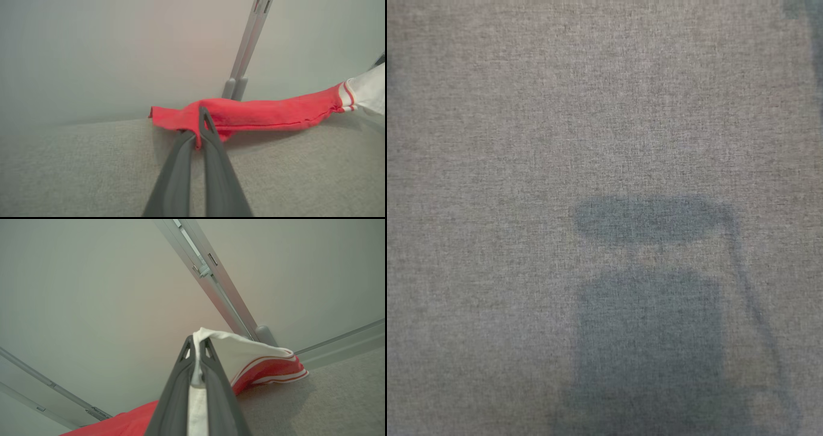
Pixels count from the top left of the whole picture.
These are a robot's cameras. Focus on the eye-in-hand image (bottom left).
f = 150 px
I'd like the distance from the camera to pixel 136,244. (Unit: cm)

31.9 cm.

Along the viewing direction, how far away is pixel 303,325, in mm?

377 mm.

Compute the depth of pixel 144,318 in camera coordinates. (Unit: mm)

422 mm.

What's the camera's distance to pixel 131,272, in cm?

35.4 cm.

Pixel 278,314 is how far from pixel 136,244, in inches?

14.9 in.

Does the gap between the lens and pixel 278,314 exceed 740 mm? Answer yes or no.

No.

